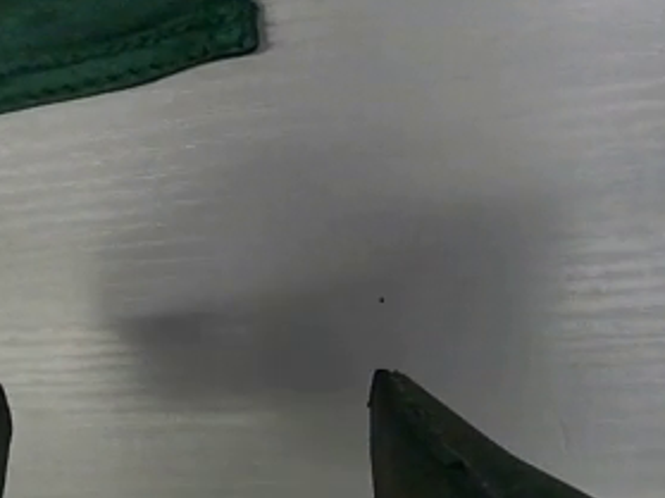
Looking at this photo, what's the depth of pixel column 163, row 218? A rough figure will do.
6 in
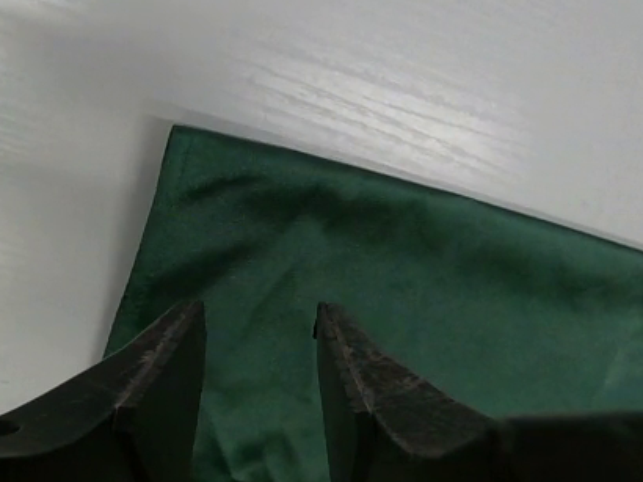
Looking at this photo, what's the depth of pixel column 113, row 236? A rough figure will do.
8 in
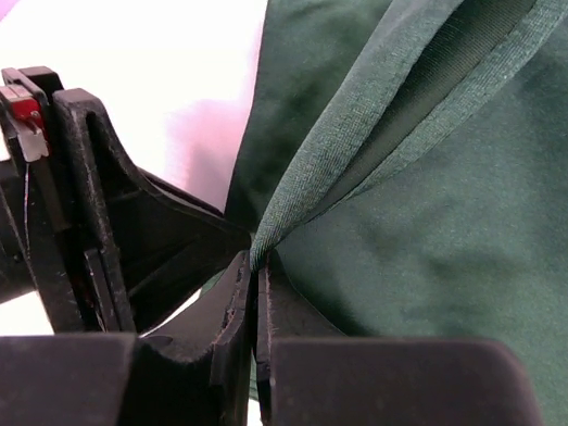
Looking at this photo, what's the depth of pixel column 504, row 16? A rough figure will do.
5 in
